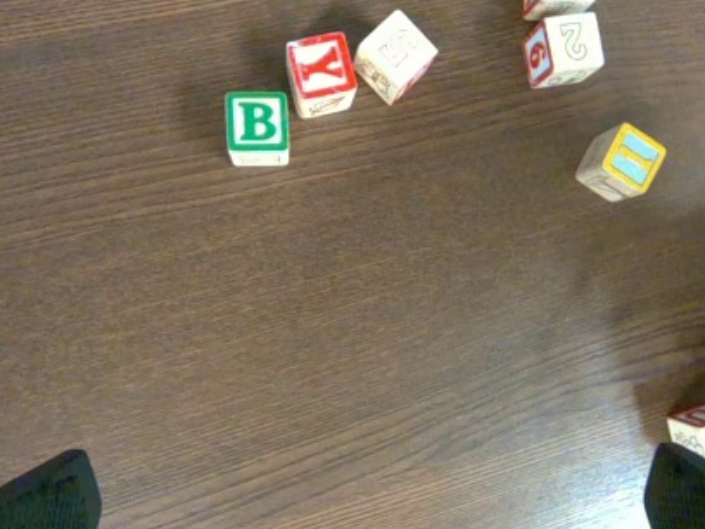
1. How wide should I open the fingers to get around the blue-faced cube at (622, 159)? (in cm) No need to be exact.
4 centimeters
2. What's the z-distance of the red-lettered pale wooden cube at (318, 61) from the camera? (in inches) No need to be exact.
11 inches
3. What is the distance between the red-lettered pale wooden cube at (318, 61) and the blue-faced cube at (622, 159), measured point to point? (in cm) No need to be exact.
17 centimeters
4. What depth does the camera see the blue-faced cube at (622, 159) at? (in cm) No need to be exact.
30 centimeters
